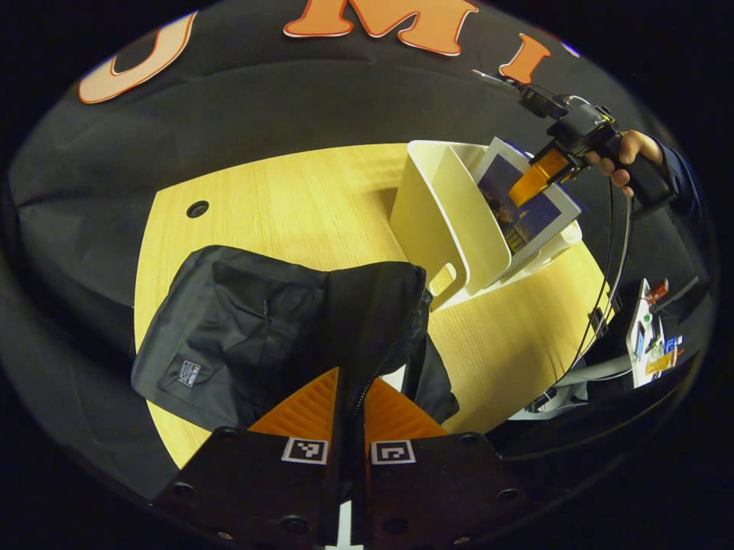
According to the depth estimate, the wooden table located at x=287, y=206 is 481 mm from the camera.
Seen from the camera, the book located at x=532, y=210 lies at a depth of 284 mm.
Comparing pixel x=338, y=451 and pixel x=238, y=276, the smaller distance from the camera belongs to pixel x=338, y=451.
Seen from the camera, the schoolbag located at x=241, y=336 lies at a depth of 295 mm.
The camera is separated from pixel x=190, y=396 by 225 mm.
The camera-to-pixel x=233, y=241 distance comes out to 422 mm.
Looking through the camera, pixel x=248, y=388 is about 264 mm away.
